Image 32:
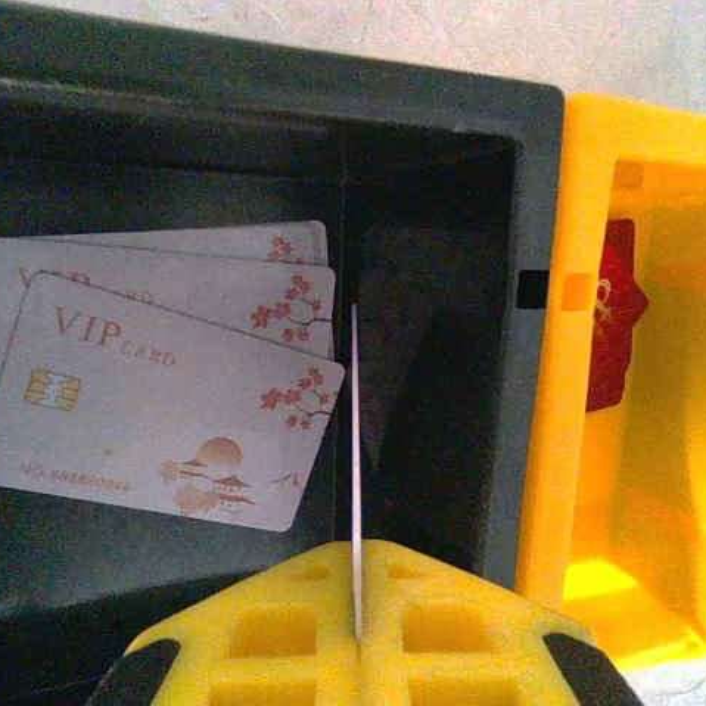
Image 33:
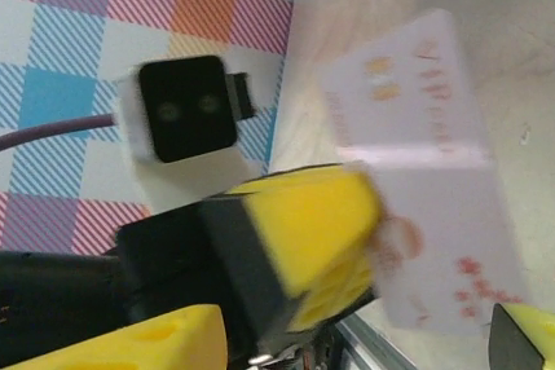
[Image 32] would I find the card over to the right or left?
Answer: Left
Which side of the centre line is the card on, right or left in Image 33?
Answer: Right
